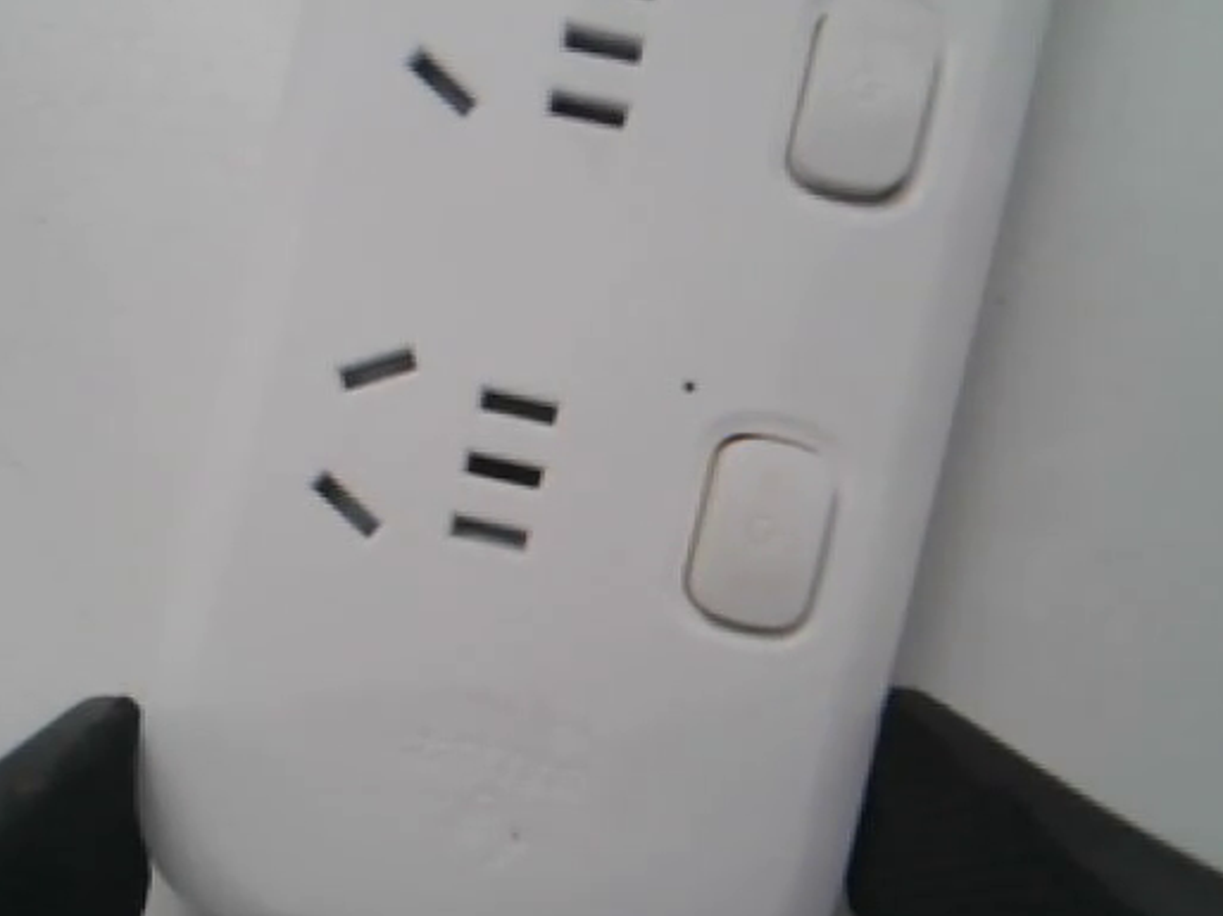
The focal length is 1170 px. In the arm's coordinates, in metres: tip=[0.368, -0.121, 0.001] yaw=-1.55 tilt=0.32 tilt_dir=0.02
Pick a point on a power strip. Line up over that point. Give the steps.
Power strip: at (546, 662)
Spot straight below the gripper: (506, 825)
Gap right in the picture: about 0.003 m
Gap up in the picture: about 0.019 m
Picture right, in the arm's axes = (cos(yaw), sin(yaw)) = (cos(-1.55), sin(-1.55)) = (0.021, -1.000)
Picture up, in the arm's axes = (-sin(yaw), cos(yaw)) = (1.000, 0.021)
Move = gap right * picture right + gap up * picture up = 0.003 * (0.021, -1.000) + 0.019 * (1.000, 0.021) = (0.019, -0.003) m
Target = tip + move = (0.368, -0.121) + (0.019, -0.003) = (0.387, -0.124) m
Length of the move = sqrt(0.019^2 + (-0.003)^2) = 0.019 m
Already lined up (within 0.02 m)? 0.019 < 0.02, so yes
